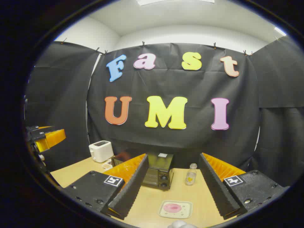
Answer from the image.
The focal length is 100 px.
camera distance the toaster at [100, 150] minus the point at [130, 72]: -29.6 centimeters
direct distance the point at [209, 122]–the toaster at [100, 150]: 92.6 centimeters
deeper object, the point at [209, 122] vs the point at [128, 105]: the point at [128, 105]
